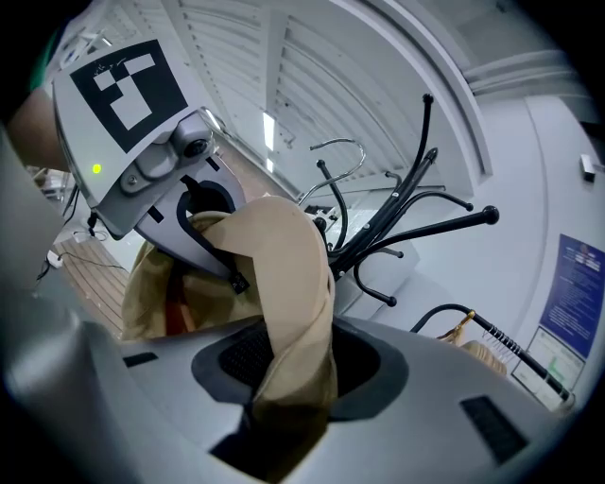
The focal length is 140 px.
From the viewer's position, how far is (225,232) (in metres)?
0.120

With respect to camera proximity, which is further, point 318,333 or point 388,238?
point 388,238

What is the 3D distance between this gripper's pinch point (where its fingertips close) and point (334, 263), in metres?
0.173

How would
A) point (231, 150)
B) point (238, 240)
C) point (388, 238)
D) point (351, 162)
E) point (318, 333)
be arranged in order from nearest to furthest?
1. point (318, 333)
2. point (238, 240)
3. point (388, 238)
4. point (351, 162)
5. point (231, 150)

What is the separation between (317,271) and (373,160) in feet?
6.450

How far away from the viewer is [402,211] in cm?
25.8

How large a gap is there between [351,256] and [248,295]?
194 mm

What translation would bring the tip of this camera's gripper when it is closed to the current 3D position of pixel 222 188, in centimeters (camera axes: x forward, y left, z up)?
(0.9, 6.6, 10.2)

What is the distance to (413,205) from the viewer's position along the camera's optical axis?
1.031 meters

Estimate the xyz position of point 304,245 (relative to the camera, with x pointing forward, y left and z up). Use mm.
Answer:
(96, -2, -2)

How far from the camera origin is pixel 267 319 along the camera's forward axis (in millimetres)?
86

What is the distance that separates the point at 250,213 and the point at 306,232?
0.173 feet

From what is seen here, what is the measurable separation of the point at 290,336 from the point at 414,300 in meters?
0.819

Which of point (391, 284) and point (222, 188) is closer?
point (222, 188)

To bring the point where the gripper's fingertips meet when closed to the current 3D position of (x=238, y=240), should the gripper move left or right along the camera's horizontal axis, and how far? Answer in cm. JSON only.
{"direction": "left", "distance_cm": 4.6}

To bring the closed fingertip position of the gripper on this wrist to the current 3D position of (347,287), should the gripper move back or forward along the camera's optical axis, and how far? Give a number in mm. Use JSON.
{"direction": "forward", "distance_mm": 511}

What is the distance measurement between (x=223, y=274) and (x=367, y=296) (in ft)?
2.222

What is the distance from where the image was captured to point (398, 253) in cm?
37.2

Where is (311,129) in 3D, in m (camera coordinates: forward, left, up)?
(1.809, -0.135, 1.692)

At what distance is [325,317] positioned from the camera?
0.080 meters

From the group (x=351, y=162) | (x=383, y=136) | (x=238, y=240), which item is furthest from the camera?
(x=351, y=162)

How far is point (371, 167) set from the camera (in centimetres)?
166.7

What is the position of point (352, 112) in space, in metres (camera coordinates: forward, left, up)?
(1.128, -0.511, 1.329)

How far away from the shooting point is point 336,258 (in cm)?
26.5

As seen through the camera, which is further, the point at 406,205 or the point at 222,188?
the point at 406,205

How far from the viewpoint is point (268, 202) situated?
0.111 metres
